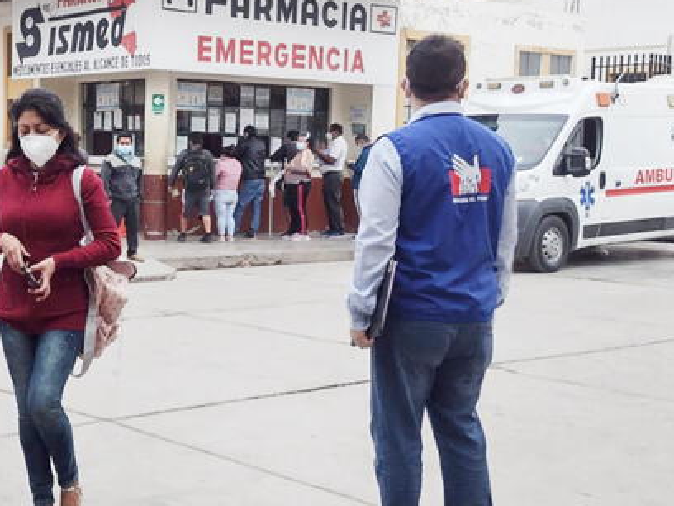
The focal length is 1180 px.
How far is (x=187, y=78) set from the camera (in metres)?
18.2

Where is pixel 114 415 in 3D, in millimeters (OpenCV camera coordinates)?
(-1300, 952, 6850)

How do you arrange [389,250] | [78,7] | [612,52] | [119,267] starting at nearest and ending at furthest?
[389,250] → [119,267] → [78,7] → [612,52]

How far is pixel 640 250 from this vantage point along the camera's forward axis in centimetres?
1990

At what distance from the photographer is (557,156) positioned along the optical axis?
15621 mm

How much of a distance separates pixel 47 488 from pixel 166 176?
13.5 metres

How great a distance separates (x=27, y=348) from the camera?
4590 millimetres

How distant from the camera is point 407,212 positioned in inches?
160

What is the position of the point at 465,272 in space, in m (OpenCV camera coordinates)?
(0.44, 0.07, 4.07)

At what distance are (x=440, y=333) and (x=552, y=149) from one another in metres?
12.0

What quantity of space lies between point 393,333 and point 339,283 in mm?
10157

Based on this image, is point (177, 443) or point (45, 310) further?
point (177, 443)

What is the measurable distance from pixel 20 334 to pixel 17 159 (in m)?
0.69

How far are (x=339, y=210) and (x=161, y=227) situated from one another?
3.06 metres

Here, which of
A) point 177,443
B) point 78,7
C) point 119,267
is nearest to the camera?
point 119,267

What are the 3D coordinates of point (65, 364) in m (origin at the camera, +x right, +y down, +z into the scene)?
(-1.05, 0.43, 4.54)

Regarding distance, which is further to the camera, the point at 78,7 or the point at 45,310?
the point at 78,7

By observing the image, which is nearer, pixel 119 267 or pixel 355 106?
pixel 119 267

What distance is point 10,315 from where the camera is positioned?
4540mm

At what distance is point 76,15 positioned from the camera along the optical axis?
18158mm

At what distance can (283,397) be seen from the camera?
7.48 m

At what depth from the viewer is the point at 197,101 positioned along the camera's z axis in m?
18.4

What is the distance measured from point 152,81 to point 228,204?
215cm
